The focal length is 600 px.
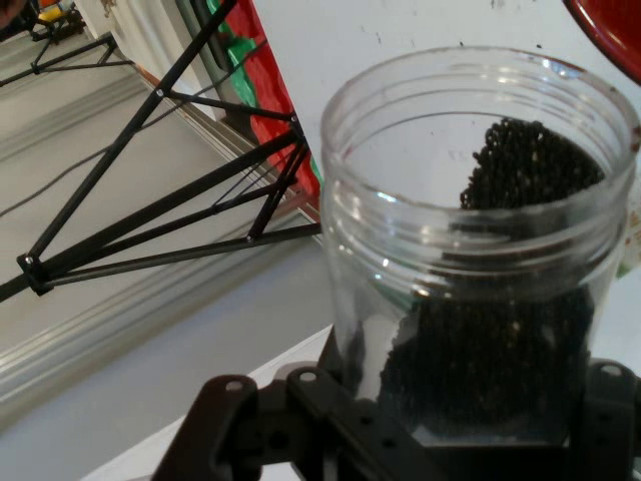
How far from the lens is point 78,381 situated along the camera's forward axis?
1.035 meters

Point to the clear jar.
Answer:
[481,251]

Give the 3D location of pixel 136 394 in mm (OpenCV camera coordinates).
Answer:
(-288, 242, 955)

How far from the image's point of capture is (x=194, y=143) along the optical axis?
1838mm

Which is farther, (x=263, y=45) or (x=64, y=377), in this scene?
(x=64, y=377)

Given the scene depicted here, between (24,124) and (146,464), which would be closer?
(146,464)

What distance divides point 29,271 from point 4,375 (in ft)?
1.073

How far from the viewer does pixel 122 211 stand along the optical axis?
162.5 centimetres

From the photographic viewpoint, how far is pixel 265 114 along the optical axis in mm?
909

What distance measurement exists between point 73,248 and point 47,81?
7.480 ft

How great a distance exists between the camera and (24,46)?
2993 millimetres

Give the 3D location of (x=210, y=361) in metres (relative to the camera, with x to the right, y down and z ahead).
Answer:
(-0.174, 0.192, 0.959)

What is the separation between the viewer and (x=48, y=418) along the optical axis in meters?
0.986

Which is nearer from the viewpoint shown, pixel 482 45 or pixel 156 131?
pixel 482 45

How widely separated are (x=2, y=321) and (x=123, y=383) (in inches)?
15.85

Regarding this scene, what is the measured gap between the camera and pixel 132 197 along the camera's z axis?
1679 mm

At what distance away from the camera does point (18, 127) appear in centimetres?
248.5

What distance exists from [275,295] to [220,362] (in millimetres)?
157
